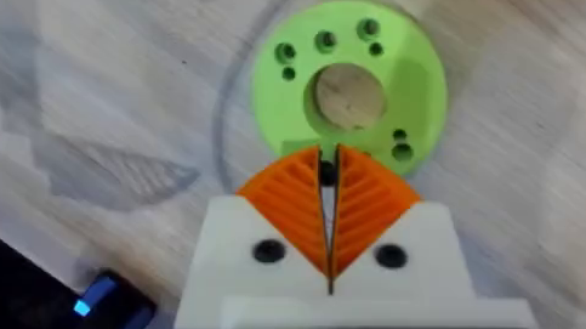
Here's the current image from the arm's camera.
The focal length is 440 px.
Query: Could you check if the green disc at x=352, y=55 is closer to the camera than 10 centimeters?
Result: No
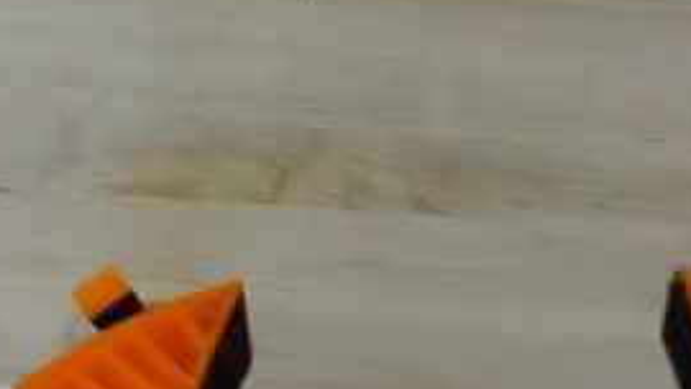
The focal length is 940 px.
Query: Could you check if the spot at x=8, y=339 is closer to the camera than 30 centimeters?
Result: No
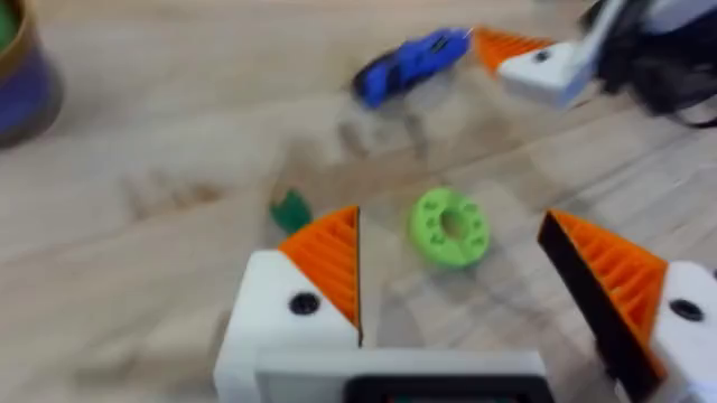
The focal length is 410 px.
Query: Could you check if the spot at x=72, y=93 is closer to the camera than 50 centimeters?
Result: Yes
